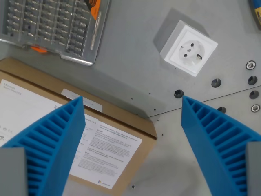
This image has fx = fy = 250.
range to the brown cardboard box at x=122, y=118	17.2 inches
range to the spot at pixel x=69, y=28	15.7 inches
range to the white socket at x=188, y=48	15.5 inches
range to the grey metal table at x=131, y=61	17.3 inches
range to the spot at pixel x=242, y=121	19.5 inches
range to the spot at pixel x=87, y=176	18.8 inches
the spot at pixel x=136, y=155 range from camera	17.9 inches
